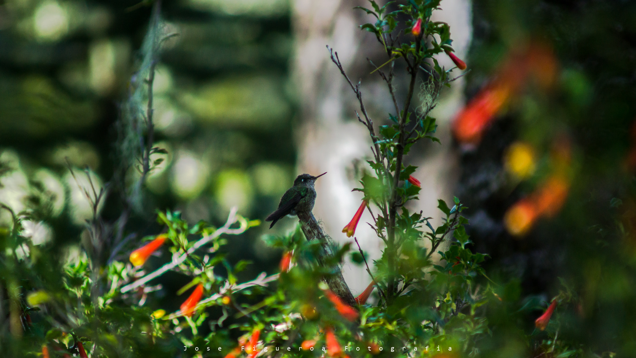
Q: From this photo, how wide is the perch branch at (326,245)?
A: About 1.9 cm.
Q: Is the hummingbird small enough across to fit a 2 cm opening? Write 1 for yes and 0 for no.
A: 0
